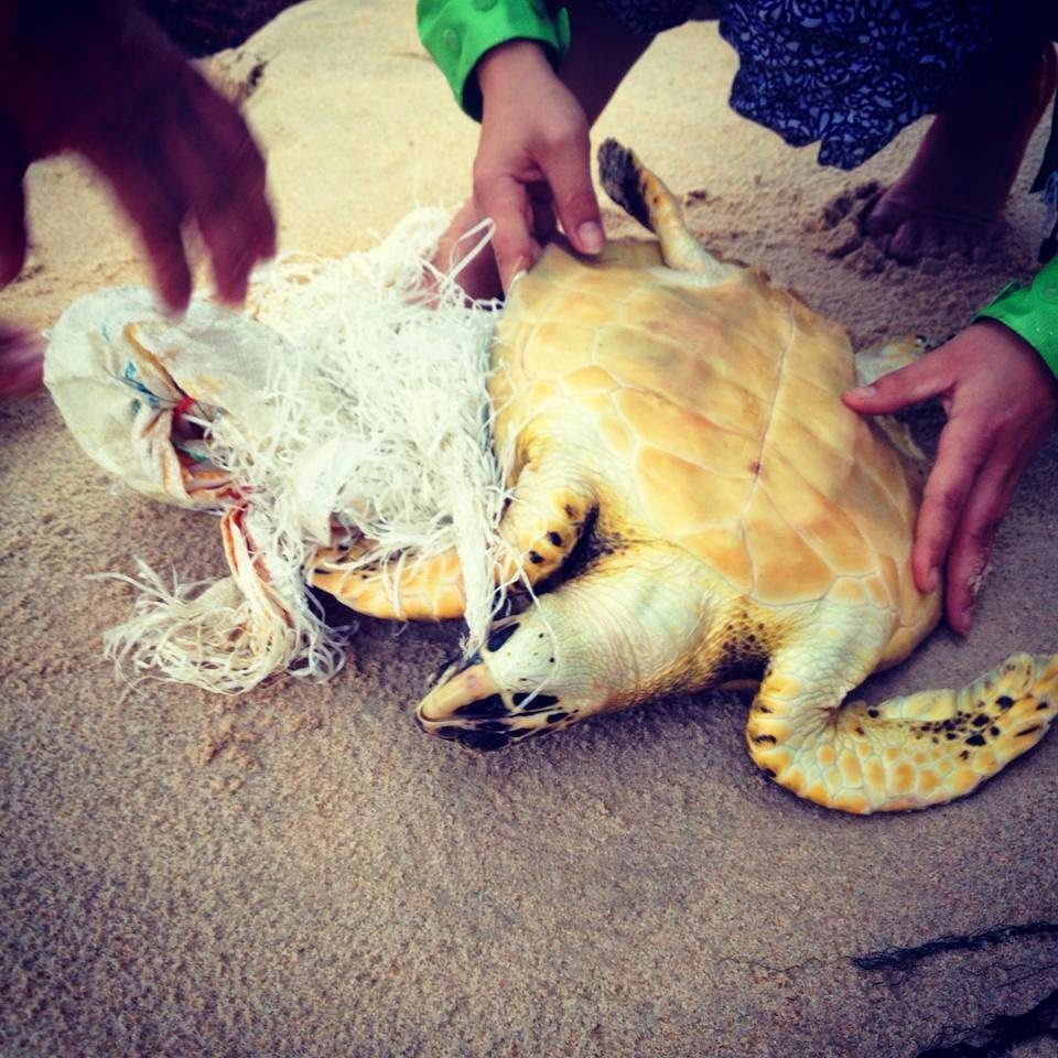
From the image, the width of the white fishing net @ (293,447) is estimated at 337 mm.
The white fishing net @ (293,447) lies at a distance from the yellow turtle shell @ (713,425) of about 289 mm.
